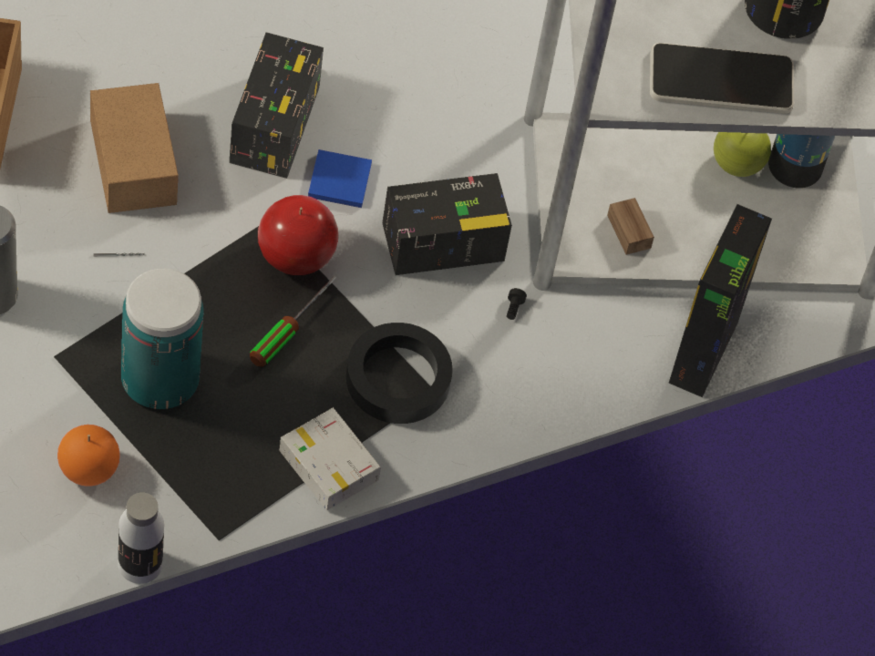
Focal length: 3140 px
Q1. How far is the phone near (722, 77) from the box near (719, 300)? [meters]
A1. About 0.22 m.

Q2. Can you tell how far the spot at (666, 62) is from the camera? [meters]
A2. About 3.10 m.

Q3. How far away does the tile near (340, 179) sit from the point where this was shot? [meters]
A3. About 3.34 m.

Q4. Give me the range from the camera to the phone near (722, 77). [meters]
A4. About 3.09 m.

